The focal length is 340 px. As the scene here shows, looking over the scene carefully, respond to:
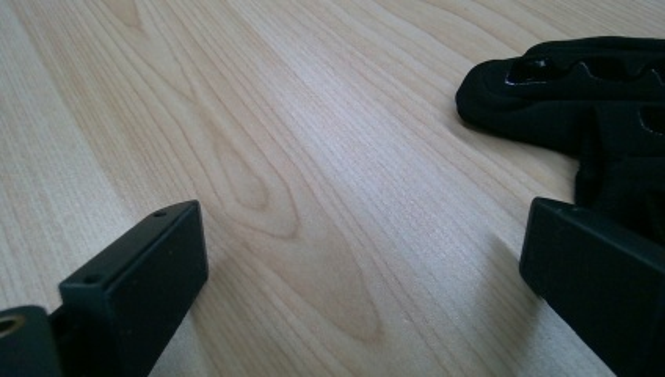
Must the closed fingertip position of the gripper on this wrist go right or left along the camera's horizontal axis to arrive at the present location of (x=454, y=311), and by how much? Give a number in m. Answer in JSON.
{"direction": "right", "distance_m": 0.024}

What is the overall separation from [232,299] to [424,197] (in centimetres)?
6.4

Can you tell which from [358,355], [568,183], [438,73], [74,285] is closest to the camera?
[74,285]

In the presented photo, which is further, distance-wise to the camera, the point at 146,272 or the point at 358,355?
the point at 358,355

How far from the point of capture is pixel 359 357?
0.086 meters

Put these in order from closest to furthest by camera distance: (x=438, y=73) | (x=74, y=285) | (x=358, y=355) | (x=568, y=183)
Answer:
1. (x=74, y=285)
2. (x=358, y=355)
3. (x=568, y=183)
4. (x=438, y=73)

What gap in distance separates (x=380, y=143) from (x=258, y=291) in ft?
0.203

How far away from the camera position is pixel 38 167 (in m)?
0.113

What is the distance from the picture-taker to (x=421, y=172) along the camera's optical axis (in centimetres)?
11.2

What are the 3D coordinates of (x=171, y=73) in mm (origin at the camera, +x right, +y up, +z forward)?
(-63, 45, 133)

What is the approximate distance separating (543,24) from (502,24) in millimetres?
18

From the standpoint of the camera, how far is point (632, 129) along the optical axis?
98 millimetres

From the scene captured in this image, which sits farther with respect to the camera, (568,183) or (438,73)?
(438,73)

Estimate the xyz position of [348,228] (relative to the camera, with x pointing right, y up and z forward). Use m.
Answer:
(0.005, -0.012, 0.103)

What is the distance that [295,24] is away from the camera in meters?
0.146

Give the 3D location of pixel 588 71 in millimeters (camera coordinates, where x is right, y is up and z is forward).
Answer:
(82, 37, 108)

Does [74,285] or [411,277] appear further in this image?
[411,277]

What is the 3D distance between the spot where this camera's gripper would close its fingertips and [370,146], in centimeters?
2.2

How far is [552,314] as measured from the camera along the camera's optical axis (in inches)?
3.58

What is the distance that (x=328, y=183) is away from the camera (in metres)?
0.110

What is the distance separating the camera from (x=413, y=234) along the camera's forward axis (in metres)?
0.102

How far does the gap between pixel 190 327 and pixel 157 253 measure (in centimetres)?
3.8

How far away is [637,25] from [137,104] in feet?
0.680

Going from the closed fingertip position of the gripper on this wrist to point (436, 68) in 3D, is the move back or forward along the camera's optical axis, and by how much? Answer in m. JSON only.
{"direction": "forward", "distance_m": 0.022}

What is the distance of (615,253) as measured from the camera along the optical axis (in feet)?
0.197

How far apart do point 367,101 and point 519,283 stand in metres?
0.077

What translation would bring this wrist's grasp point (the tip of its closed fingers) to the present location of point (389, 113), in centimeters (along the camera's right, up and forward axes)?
(1.2, 3.3, 1.1)
